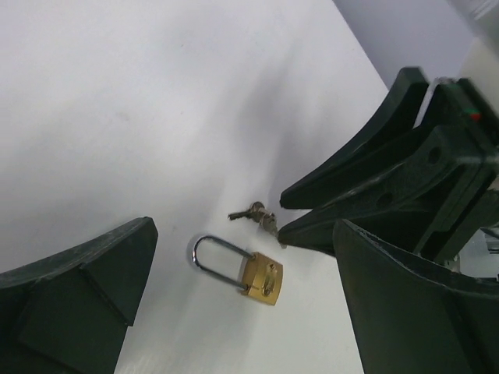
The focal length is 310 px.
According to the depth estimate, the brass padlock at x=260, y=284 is 0.200 meters from the camera.
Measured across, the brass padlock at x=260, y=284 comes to 0.024 meters.
